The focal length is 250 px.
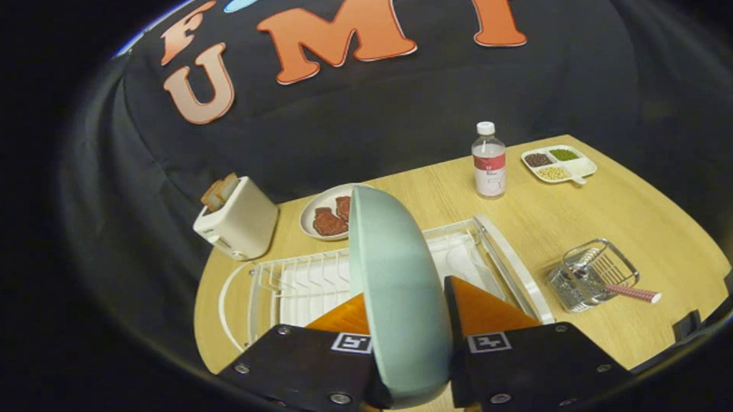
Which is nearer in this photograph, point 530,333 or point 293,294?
point 530,333

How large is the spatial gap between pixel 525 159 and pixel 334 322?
1.887ft

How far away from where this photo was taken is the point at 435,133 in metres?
0.60

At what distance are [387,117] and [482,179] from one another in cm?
29.7

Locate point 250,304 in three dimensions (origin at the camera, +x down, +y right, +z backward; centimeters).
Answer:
(18.7, -20.3, -36.0)

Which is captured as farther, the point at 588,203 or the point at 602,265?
the point at 588,203

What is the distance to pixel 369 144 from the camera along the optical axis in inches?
24.98

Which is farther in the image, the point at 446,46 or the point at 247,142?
the point at 247,142

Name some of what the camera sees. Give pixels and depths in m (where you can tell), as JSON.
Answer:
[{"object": "white toaster", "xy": [237, 219], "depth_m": 0.507}, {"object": "spoon", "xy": [629, 292]}, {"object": "small wire basket", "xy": [593, 276]}, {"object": "white dish rack", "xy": [302, 284], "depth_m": 0.439}, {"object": "water bottle", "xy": [489, 161]}, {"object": "pale green plate", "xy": [395, 292], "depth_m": 0.086}]

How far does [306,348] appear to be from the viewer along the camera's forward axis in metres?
0.07

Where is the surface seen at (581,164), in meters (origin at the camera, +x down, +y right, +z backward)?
(-0.101, 0.467, -0.399)

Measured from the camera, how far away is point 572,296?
0.681 ft

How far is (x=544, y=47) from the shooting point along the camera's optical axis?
0.39 m

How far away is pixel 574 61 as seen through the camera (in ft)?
1.28

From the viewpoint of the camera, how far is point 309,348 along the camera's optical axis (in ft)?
0.24

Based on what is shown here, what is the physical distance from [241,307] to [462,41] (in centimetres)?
82.2

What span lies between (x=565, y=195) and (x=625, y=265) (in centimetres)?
21.3

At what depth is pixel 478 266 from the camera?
1.130 ft
